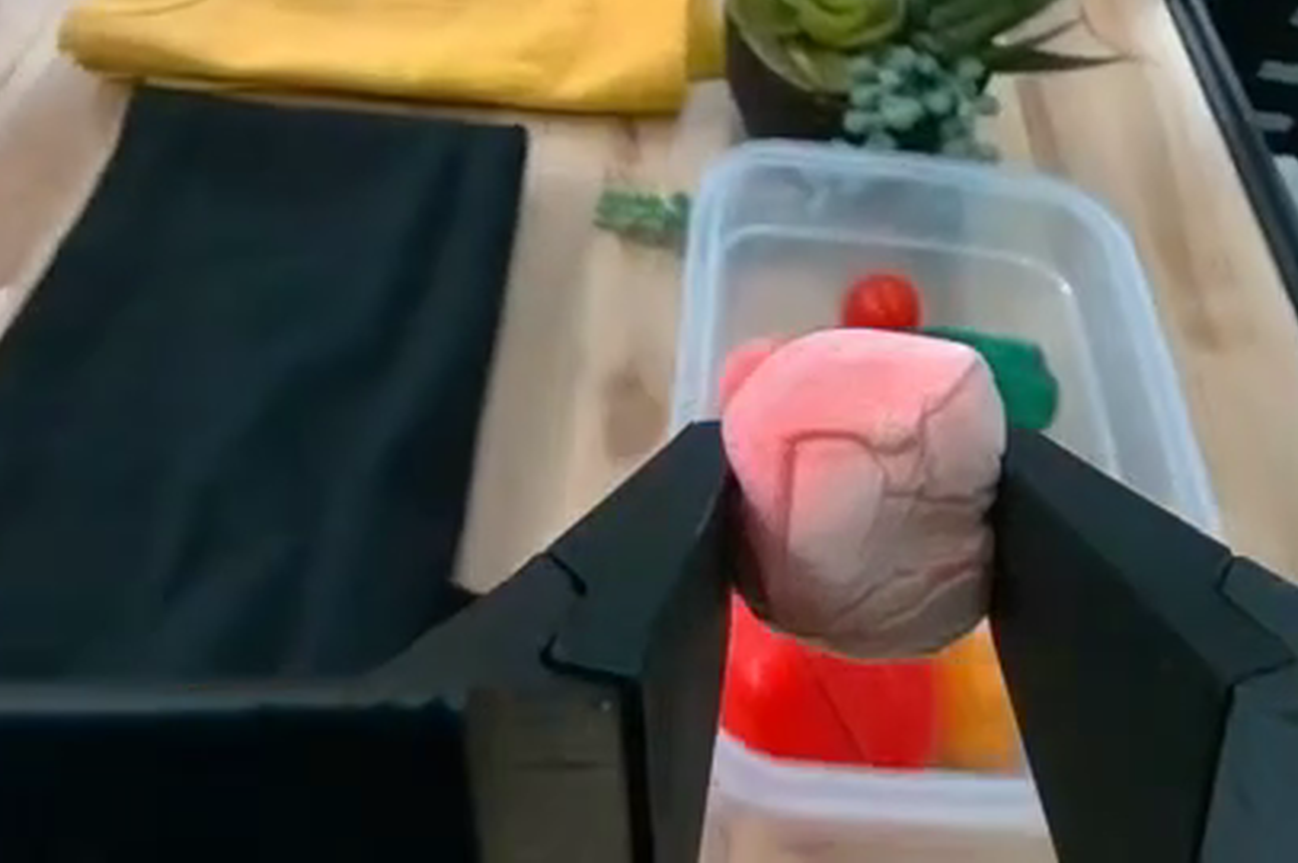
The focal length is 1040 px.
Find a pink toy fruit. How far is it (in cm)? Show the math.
Position in the image: (855, 490)
Edge pixels: (863, 330), (863, 656)
Size in pixels = 656 - 330 = 326 px
True size ≈ 3.0 cm
Depth = focal length × true size / size in pixels = 1040 × 3.0 / 326 = 9.6 cm
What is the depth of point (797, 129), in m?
0.367
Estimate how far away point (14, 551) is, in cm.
26.3
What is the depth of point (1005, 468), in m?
0.095
